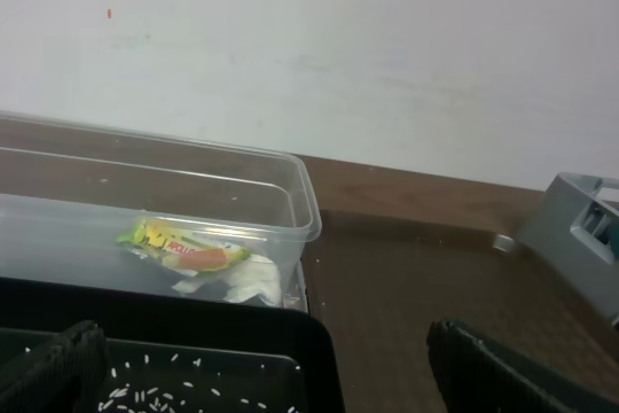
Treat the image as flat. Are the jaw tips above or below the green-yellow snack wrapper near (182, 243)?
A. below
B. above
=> A
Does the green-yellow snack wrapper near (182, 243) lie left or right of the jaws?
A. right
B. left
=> B
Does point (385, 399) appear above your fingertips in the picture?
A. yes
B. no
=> B
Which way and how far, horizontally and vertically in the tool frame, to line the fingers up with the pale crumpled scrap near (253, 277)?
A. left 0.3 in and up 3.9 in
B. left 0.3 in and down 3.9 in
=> B
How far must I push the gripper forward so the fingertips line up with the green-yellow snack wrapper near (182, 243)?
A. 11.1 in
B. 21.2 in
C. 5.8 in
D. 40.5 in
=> C
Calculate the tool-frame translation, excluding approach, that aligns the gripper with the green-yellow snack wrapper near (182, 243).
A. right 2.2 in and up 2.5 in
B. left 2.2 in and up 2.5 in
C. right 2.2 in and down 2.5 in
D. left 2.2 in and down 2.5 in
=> D
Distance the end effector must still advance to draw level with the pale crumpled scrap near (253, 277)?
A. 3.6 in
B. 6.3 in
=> B
